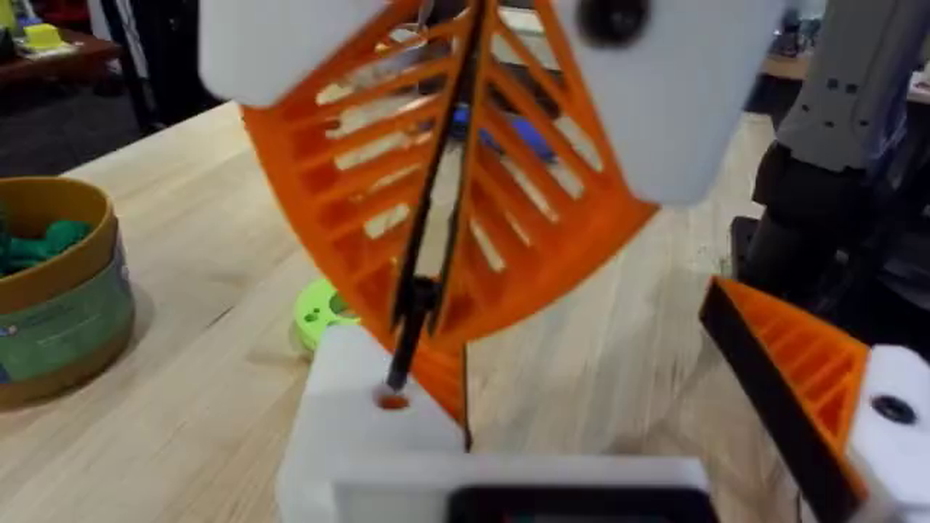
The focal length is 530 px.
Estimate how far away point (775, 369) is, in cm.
16.0
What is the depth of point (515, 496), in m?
0.099
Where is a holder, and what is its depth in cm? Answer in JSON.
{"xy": [365, 423], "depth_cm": 10.7}
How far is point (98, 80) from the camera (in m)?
3.446
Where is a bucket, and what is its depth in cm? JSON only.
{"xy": [58, 307], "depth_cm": 31.2}
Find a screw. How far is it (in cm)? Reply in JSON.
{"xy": [420, 295], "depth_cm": 14.2}
